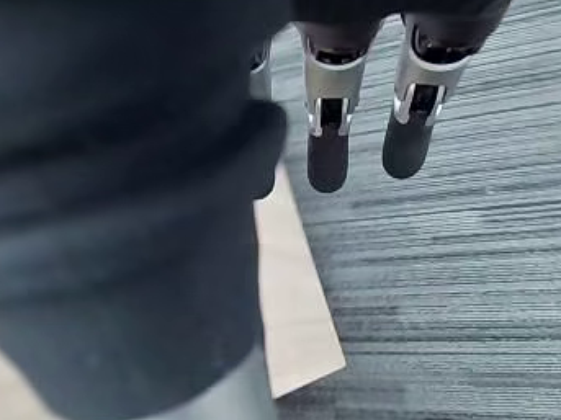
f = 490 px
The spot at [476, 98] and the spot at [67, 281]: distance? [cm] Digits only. 64.7
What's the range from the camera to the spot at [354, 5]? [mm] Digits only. 82
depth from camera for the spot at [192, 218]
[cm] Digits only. 5.3
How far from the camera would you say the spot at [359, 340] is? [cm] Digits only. 62.8
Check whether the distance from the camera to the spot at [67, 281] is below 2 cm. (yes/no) no
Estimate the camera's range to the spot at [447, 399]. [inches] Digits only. 22.8
